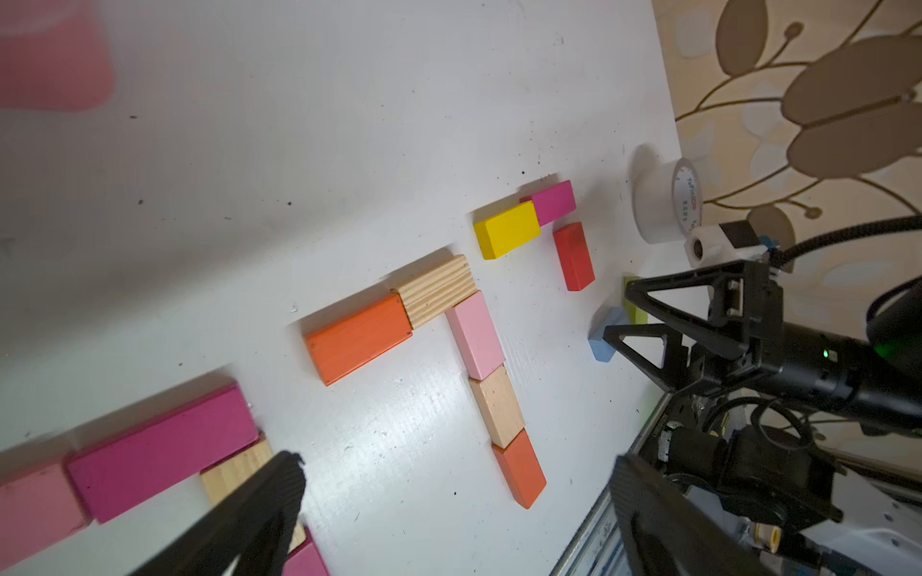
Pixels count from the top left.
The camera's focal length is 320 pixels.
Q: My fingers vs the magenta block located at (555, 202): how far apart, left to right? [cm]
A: The left-right offset of the magenta block located at (555, 202) with respect to the end effector is 9.0 centimeters to the right.
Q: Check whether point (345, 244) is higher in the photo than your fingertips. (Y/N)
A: Y.
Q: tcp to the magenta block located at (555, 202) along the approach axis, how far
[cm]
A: In the pointing direction, the distance still to close between the jaws and the magenta block located at (555, 202) is 24.0 centimeters.
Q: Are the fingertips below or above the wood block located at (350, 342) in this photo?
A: The fingertips appear below the wood block located at (350, 342) in the photo.
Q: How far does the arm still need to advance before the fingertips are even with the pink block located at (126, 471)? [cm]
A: The remaining forward travel before the fingers are even with the pink block located at (126, 471) is 2.7 centimeters.
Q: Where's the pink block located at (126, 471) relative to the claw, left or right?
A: The pink block located at (126, 471) lies to the gripper's left.
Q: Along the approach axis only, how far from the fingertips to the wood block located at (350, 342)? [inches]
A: To be level with the wood block located at (350, 342), the gripper must still advance 3.7 inches.
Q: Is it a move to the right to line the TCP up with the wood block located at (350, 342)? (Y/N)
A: N
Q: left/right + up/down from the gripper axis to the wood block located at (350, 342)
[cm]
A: Aligning the claw with the wood block located at (350, 342) in gripper coordinates takes 6.5 centimeters to the left and 2.6 centimeters down.
